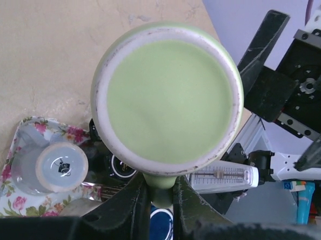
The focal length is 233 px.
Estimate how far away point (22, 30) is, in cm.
37.5
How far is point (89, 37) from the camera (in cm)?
45.6
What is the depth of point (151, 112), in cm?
8.7
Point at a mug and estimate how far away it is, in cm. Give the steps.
Position in the image: (167, 100)
Edge pixels: (127, 32), (205, 165)
Apparent size = √((205 − 127)² + (165 − 32)²) = 154 px
Physical size ≈ 5.8 cm
Distance = focal length × physical size ÷ apparent size = 233 × 5.8 ÷ 154 = 8.8 cm
